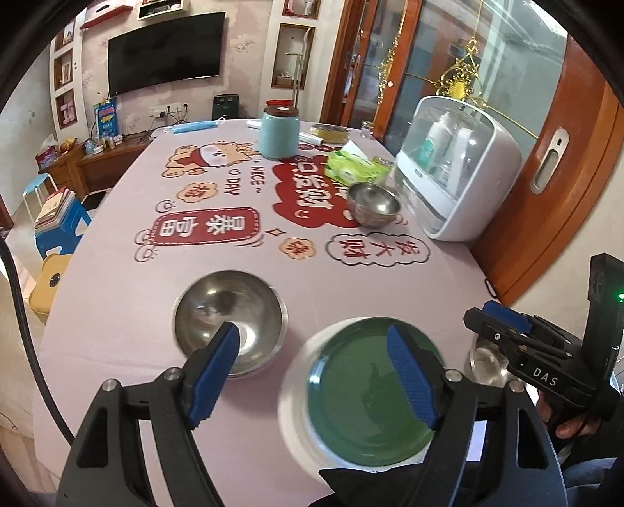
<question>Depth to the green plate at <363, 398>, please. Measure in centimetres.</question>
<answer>22.6 cm</answer>
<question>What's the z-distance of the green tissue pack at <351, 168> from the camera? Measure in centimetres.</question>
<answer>51.9 cm</answer>
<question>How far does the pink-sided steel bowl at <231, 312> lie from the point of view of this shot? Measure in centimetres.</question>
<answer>26.2 cm</answer>
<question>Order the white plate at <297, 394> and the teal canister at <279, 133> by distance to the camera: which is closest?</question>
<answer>the white plate</answer>
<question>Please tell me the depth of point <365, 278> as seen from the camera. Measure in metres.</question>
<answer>0.380 m</answer>
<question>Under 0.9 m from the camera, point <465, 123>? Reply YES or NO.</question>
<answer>YES</answer>
